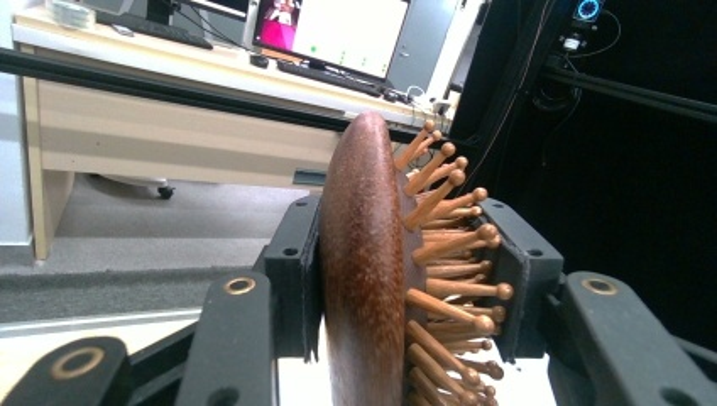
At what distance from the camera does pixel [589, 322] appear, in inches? 2.4 inches
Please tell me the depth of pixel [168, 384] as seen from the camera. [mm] 63 millimeters
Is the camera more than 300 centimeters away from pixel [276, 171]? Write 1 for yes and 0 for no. 0
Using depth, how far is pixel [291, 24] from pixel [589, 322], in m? 1.636 meters
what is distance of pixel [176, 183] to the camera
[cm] 186.4 centimeters
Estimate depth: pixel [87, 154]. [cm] 112.1 centimeters
